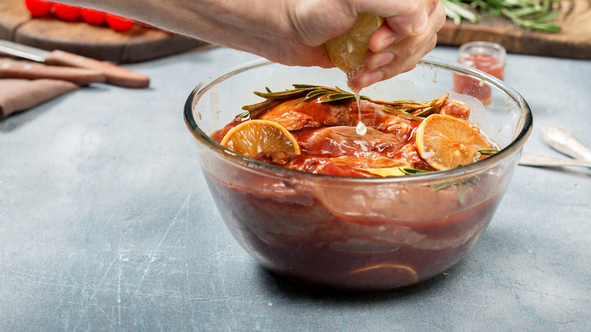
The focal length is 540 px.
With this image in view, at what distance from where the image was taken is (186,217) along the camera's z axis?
209cm

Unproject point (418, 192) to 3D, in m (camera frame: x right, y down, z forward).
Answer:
(0.31, 0.07, 1.34)

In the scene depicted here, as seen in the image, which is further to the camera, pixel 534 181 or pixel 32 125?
pixel 32 125

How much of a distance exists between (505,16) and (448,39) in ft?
1.86

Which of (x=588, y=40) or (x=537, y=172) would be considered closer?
(x=537, y=172)

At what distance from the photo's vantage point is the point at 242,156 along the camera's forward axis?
138 centimetres

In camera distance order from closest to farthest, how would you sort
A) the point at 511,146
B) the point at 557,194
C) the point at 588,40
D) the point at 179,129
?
the point at 511,146
the point at 557,194
the point at 179,129
the point at 588,40

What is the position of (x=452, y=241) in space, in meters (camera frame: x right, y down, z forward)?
(0.44, 0.21, 1.49)

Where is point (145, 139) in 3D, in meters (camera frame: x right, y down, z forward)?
(-0.75, -0.14, 2.70)

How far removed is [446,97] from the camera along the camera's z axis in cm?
201

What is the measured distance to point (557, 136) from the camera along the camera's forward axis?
2547 millimetres

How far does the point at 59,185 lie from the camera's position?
7.56 feet

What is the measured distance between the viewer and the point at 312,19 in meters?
1.50

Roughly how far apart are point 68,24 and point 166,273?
114 inches

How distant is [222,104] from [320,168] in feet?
2.38

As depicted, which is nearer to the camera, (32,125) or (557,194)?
(557,194)

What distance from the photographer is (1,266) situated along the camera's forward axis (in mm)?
1822

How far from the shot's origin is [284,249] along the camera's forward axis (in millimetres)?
1494

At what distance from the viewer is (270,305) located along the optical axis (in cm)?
161

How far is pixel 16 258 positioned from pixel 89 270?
0.95ft

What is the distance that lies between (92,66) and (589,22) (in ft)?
11.4

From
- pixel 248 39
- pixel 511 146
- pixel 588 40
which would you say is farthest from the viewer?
pixel 588 40

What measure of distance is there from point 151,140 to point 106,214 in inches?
26.2
